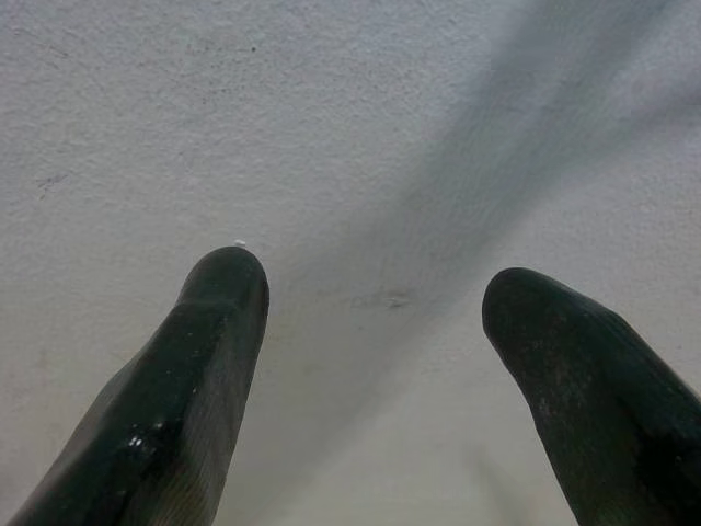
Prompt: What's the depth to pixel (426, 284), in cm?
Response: 23.7 cm

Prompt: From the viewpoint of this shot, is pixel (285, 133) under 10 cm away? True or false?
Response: false

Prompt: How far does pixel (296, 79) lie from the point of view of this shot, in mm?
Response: 163 mm

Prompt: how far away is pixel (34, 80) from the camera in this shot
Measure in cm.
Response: 15.3 cm

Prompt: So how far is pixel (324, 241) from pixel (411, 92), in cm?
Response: 7.8 cm

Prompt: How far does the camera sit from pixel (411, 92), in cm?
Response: 17.1 cm

